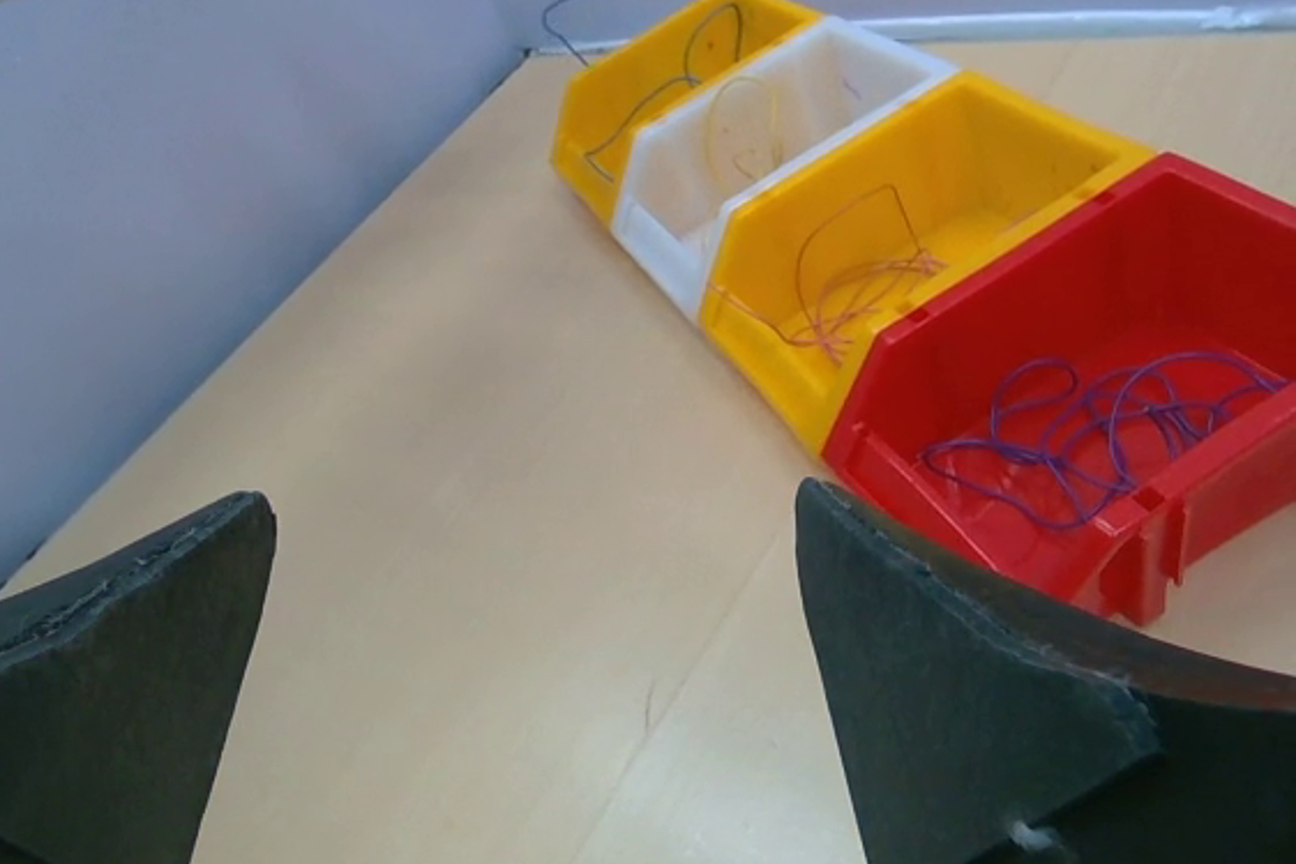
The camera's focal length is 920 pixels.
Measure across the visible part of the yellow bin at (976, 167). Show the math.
Actual size ≈ 18.3 cm
Edges: (739, 367), (1036, 102)
Size in the image = √((1036 - 739)² + (367 - 102)²) = 398 px
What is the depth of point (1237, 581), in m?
0.321
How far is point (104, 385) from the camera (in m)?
0.734
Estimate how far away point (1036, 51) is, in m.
0.575
